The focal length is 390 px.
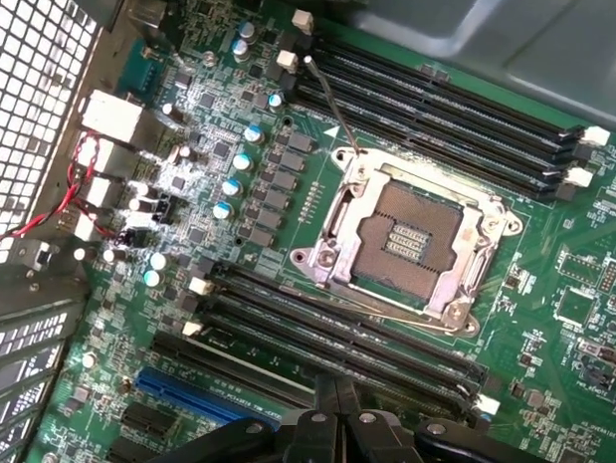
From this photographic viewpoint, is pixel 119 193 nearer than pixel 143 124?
No

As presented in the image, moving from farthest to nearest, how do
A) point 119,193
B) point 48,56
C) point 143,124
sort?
point 119,193 > point 143,124 > point 48,56

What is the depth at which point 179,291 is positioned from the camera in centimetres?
20.5

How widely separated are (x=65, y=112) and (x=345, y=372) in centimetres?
17.9

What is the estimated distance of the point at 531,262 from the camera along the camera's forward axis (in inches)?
7.81

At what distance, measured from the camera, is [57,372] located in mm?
205

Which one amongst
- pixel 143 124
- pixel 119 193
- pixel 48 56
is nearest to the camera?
pixel 48 56

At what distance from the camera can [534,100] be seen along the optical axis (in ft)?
0.651

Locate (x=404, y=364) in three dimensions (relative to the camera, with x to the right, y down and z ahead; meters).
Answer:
(0.049, 0.067, 0.197)

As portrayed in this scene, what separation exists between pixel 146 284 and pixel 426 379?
0.503 feet

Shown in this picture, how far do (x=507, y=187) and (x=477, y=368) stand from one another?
0.091 meters

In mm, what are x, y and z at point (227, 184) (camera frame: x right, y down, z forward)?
(-40, -23, 196)

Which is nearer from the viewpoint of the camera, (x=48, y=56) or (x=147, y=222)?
(x=48, y=56)

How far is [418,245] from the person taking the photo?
200 mm

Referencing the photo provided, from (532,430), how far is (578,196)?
122mm

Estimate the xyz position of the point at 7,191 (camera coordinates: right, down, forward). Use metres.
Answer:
(-0.121, -0.016, 0.155)

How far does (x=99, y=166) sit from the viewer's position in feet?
0.583

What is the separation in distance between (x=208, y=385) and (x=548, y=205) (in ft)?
0.652

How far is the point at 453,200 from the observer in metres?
0.195

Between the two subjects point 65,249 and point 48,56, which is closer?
point 48,56

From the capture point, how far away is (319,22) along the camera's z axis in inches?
7.95

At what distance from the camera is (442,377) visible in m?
0.194

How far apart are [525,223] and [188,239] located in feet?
0.569
